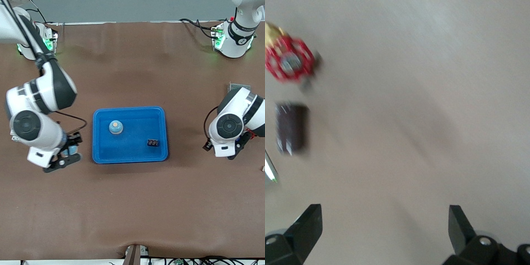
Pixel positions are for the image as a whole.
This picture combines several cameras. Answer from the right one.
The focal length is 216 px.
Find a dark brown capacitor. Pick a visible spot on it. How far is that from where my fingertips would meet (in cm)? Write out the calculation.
Where the fingertips would meet: at (385, 216), depth ≈ 16.4 cm
Dark brown capacitor: at (292, 129), depth ≈ 26.3 cm
Ahead = object depth - fingertip depth = 26.3 - 16.4 = 9.9 cm
Right of the fingertips ≈ -12.1 cm
Down from the fingertips ≈ -7.0 cm
Straight-line distance = √(ahead² + right² + down²) = √(9.9² + (-12.1)² + (-7.0)²) = 17.1 cm
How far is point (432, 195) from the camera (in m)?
0.233
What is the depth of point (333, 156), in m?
0.269
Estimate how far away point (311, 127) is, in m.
0.274
